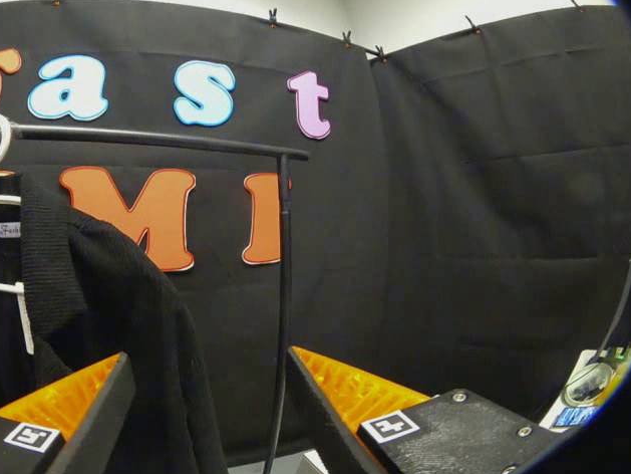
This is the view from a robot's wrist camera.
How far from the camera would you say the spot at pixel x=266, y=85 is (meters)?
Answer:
Approximately 1.011 meters
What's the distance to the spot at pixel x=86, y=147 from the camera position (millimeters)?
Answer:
Approximately 675 millimeters
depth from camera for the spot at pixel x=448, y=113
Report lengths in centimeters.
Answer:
Approximately 118.3 centimeters
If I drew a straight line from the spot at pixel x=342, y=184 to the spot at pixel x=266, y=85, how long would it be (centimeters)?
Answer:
Approximately 50.7 centimeters
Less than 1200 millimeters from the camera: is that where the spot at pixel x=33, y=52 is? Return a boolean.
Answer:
True
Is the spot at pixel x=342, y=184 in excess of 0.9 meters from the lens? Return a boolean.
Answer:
True
